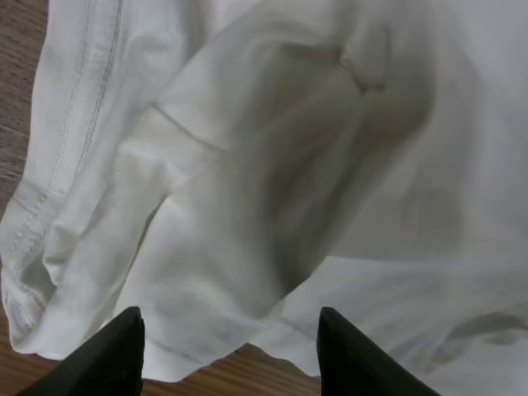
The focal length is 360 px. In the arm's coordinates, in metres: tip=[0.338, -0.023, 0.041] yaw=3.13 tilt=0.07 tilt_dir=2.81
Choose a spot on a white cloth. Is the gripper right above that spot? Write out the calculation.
White cloth: at (295, 161)
Going straight down, the gripper lands at: (223, 228)
Gap right in the image: about 0.027 m
Gap up in the image: about 0.026 m
Image right, in the arm's axes = (cos(yaw), sin(yaw)) = (cos(3.13), sin(3.13)) = (-1.000, 0.012)
Image up, in the arm's axes = (-sin(yaw), cos(yaw)) = (-0.012, -1.000)
Move = gap right * image right + gap up * image up = 0.027 * (-1.000, 0.012) + 0.026 * (-0.012, -1.000) = (-0.027, -0.026) m
Goal = tip + move = (0.338, -0.023) + (-0.027, -0.026) = (0.311, -0.049) m
Distance to move = sqrt((-0.027)^2 + (-0.026)^2) = 0.037 m
Lined up (within 0.02 m)? 0.037 >= 0.02, so no
